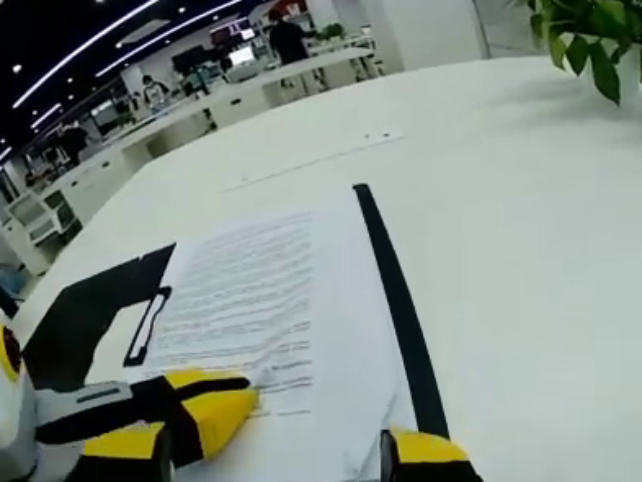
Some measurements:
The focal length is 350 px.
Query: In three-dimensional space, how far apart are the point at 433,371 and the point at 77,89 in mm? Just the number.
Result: 6536
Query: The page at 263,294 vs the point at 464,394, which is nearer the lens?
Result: point at 464,394
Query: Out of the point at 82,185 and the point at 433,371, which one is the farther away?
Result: point at 82,185
